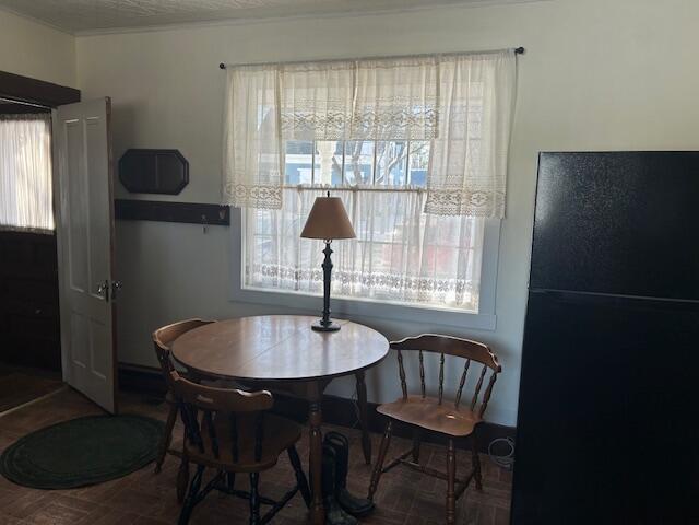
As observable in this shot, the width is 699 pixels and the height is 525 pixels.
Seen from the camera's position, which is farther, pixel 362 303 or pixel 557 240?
pixel 362 303

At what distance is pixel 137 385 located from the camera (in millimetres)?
3764

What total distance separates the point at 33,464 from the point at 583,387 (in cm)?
276

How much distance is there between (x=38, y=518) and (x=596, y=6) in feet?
11.8

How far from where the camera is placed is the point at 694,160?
5.54 ft

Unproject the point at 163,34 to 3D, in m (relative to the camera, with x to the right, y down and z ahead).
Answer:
(-1.22, -1.49, 3.39)

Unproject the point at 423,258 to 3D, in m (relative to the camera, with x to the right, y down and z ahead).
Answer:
(0.43, -0.02, 3.00)

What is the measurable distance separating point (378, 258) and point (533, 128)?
111cm

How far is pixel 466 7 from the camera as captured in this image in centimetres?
275

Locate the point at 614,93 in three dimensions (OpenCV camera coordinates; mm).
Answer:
(1325, -844, 2588)

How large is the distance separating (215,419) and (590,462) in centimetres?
158

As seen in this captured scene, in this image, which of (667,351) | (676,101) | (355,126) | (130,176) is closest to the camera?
(667,351)

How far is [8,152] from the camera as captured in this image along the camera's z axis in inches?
161

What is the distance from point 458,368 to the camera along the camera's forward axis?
300 cm

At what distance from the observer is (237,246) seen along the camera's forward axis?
337 centimetres

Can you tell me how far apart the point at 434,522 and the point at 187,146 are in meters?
2.66

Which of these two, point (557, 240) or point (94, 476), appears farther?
point (94, 476)

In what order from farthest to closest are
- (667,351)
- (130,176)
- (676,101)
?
(130,176)
(676,101)
(667,351)

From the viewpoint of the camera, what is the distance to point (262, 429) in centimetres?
198

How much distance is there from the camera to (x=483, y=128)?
9.07ft

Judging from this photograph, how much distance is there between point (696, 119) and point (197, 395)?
8.49 ft

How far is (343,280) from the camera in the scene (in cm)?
318
